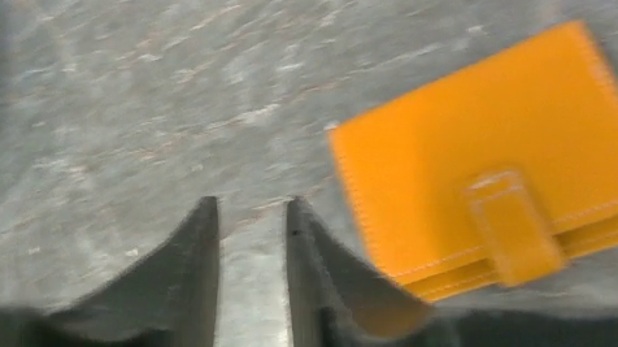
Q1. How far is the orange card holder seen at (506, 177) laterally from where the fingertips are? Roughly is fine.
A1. 9 cm to the right.

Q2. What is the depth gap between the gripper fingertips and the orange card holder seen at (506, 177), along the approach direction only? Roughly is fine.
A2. 3 cm forward.

